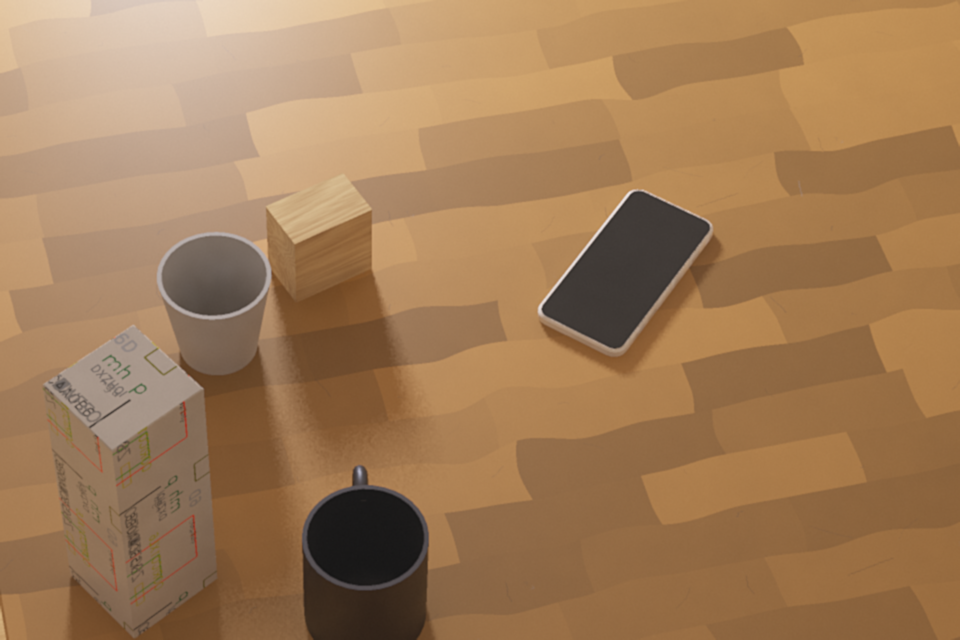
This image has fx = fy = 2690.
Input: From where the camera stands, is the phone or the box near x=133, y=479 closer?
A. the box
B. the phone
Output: A
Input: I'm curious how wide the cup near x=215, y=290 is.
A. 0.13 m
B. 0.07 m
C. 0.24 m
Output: B
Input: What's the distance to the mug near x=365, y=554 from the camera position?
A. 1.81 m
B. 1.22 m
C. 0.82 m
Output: A
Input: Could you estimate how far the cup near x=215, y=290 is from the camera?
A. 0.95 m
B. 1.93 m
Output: B
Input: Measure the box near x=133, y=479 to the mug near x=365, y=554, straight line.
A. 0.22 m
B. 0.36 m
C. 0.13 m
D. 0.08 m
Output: A
